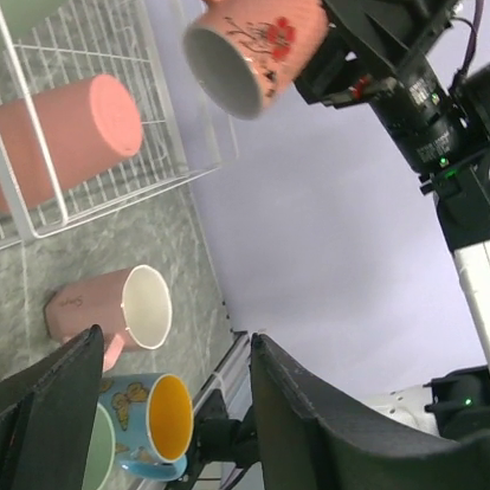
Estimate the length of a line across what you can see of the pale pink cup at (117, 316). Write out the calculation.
Actual size ≈ 12.4 cm
Edge pixels: (53, 338), (169, 300)
Size in pixels = sqrt((169 - 53)^2 + (338 - 300)^2) = 122 px
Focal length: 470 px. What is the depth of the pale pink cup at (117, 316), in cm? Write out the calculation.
Depth = focal length * actual size / size in pixels = 470 * 12.4 / 122 = 47.8 cm
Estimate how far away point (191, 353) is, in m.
0.742
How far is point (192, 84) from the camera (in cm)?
80.9
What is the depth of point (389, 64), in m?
0.344
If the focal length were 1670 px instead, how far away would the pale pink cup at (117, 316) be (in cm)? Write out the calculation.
Depth = focal length * actual size / size in pixels = 1670 * 12.4 / 122 = 169.7 cm
